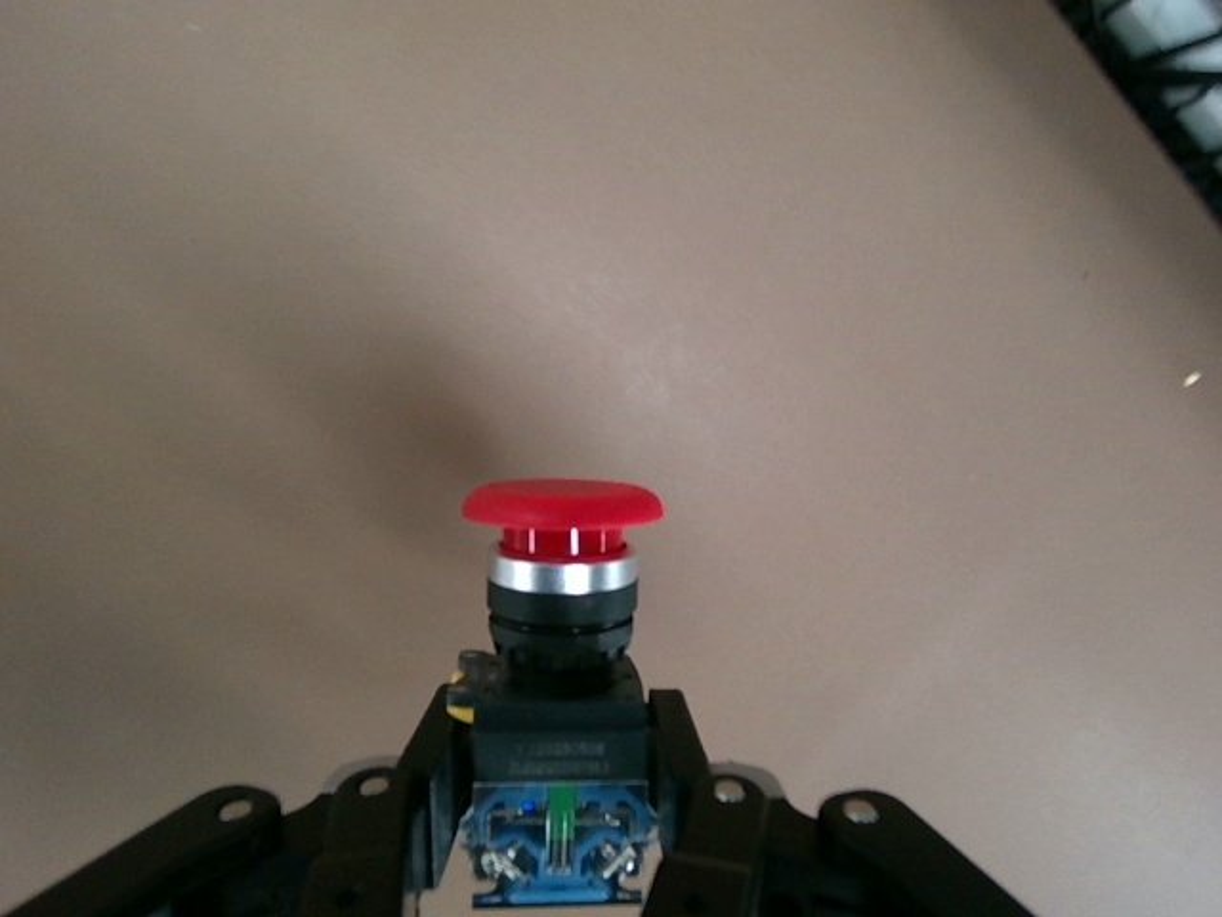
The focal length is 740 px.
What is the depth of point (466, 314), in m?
0.329
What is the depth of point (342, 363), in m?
0.327
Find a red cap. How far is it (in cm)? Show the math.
Position in the image: (562, 520)
Opposite edges: (472, 520), (655, 520)
Span in pixels = 655 − 472 = 183 px
Real span ≈ 3.6 cm
Distance from the camera = focal length × real span ÷ span in pixels = 740 × 3.6 ÷ 183 = 14.6 cm
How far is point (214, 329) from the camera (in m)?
0.319
